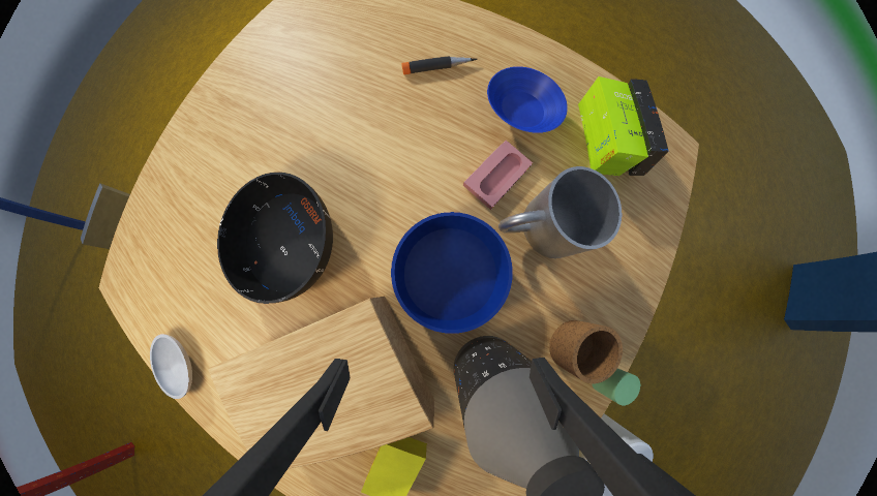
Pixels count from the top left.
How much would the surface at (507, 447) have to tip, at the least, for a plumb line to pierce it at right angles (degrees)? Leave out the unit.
64
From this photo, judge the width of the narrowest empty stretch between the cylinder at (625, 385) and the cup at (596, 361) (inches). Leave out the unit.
0.8
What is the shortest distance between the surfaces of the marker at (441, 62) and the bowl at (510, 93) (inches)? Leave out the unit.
2.0
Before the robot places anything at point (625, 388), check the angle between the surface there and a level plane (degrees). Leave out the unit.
0
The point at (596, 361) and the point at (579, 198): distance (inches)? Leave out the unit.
6.9
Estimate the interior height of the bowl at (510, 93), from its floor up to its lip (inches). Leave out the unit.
1.0
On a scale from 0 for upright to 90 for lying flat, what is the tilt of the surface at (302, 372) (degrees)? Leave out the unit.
90
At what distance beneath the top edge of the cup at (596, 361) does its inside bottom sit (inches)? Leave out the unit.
2.1
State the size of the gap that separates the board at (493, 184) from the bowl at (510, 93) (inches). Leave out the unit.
0.7
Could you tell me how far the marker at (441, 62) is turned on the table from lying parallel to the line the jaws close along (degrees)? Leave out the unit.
11
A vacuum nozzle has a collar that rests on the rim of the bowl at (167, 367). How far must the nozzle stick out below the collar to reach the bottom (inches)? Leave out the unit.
0.9
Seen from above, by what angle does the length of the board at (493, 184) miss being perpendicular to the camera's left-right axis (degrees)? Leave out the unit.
42
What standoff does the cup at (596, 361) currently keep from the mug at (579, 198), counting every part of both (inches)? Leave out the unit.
2.8
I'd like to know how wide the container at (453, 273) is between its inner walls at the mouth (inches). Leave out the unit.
4.1
